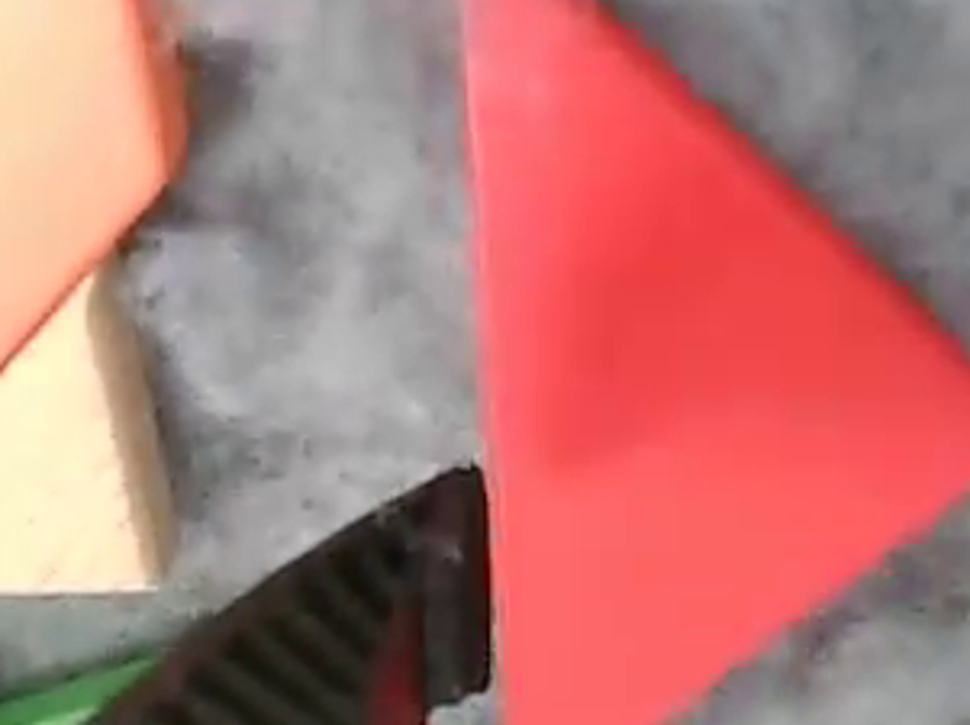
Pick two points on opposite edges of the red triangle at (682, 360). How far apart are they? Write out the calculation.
Actual size ≈ 4.1 cm
Edges: (481, 371), (954, 346)
Size in pixels = √((954 - 481)² + (371 - 346)²) = 474 px
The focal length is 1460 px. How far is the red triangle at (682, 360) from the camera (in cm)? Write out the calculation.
Depth = focal length × actual size / size in pixels = 1460 × 4.1 / 474 = 12.6 cm
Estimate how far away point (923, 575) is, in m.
0.144
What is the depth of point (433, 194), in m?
0.129
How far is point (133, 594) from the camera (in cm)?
15.0
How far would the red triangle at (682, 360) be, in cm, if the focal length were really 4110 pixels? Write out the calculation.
Depth = focal length × actual size / size in pixels = 4110 × 4.1 / 474 = 35.6 cm
